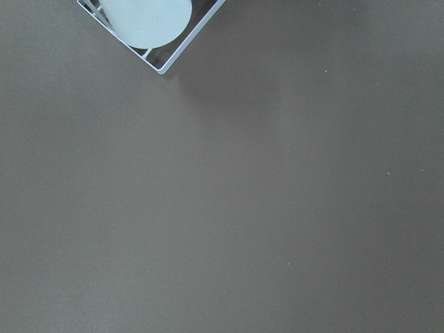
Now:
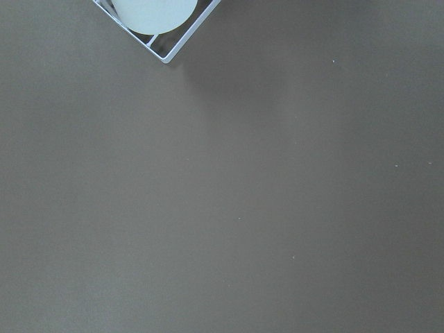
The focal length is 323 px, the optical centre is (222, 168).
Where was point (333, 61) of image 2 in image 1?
[325, 71]
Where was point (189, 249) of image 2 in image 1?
[184, 256]
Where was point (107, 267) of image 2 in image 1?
[105, 274]
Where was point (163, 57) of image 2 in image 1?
[158, 69]
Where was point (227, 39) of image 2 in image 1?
[221, 50]
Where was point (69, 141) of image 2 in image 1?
[67, 150]
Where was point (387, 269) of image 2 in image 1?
[380, 275]
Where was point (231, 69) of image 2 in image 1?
[225, 79]
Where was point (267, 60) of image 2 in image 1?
[260, 70]
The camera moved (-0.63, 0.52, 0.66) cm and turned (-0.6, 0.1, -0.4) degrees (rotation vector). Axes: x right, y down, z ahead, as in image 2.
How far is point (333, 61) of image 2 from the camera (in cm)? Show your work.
Same point in image 1: (325, 71)
Lens distortion: small
Without the rotation = (325, 71) rotated by (0.6, -0.1, 0.4) degrees = (325, 68)
Parallax in x = 325 - 333 = -8 px, too small to triangulate
Estimated depth ≈ 35.6 cm
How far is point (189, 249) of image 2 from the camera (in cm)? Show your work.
Same point in image 1: (184, 256)
Lens distortion: small
Without the rotation = (184, 256) rotated by (0.6, -0.1, 0.4) degrees = (183, 252)
Parallax in x = 183 - 189 = -6 px, too small to triangulate
Estimated depth ≈ 36.4 cm
